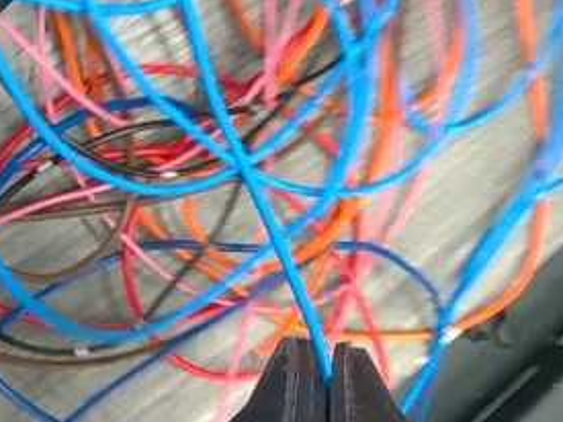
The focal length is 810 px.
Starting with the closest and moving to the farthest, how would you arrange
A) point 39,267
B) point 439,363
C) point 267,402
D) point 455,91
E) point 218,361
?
point 267,402, point 39,267, point 218,361, point 455,91, point 439,363

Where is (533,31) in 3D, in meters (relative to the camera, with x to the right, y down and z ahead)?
(0.072, -0.051, 0.229)

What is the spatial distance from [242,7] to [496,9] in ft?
0.257

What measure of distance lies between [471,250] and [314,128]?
65 mm

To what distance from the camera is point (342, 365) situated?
0.405ft

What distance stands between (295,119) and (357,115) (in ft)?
0.059

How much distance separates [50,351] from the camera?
16.8 cm

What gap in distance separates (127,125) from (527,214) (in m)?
0.127

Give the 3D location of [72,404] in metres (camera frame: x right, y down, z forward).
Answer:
(-0.045, 0.042, 0.176)

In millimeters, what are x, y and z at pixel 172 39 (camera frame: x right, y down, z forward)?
(-23, -36, 177)

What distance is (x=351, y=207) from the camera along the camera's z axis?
0.651 feet

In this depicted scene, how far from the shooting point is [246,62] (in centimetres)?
18.6

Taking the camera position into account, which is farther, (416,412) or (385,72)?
(416,412)

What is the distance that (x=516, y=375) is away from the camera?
26.2cm

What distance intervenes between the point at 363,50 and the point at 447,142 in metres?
0.043

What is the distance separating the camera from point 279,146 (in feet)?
0.621

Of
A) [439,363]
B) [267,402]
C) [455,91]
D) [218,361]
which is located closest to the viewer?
[267,402]

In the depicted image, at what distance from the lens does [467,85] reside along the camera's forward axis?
220 millimetres

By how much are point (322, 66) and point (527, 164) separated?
80 mm

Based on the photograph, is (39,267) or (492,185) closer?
(39,267)

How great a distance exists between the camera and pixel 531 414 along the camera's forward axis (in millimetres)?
252

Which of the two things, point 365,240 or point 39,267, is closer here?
point 39,267

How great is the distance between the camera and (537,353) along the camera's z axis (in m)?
0.267
